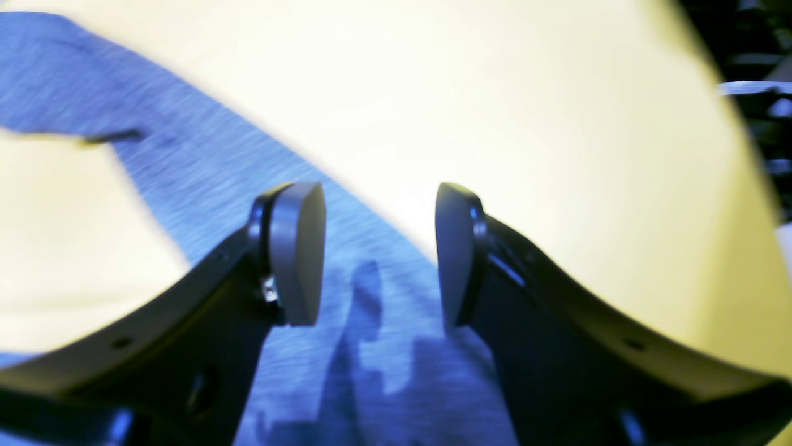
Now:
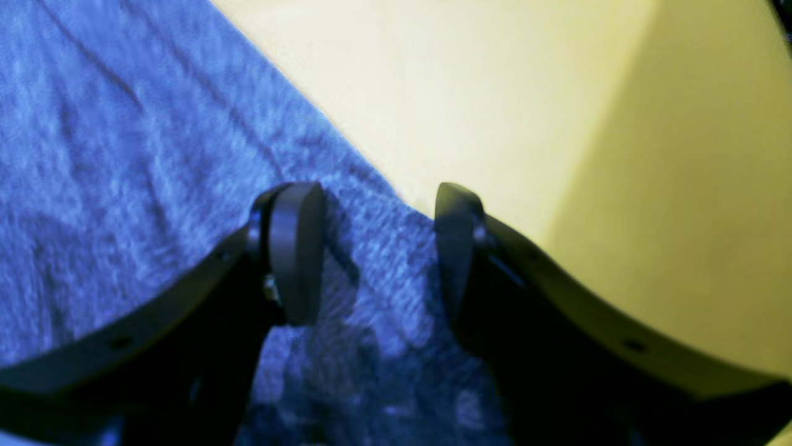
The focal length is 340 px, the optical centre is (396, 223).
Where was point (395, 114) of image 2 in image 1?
hidden
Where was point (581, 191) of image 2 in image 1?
hidden
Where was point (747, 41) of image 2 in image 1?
[757, 291]
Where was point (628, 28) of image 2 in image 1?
[685, 281]
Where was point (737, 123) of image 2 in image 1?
[760, 345]
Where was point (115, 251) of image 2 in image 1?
[356, 428]
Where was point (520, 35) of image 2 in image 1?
[620, 283]
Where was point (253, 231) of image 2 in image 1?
on the gripper
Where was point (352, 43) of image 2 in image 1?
hidden
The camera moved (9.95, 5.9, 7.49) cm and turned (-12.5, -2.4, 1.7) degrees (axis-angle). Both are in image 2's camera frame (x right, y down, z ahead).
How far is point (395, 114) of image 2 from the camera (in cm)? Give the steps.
In image 1: hidden, so can't triangulate
Estimated depth: about 13.0 cm
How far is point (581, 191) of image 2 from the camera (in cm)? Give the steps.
In image 1: hidden, so can't triangulate
Estimated depth: about 12.4 cm
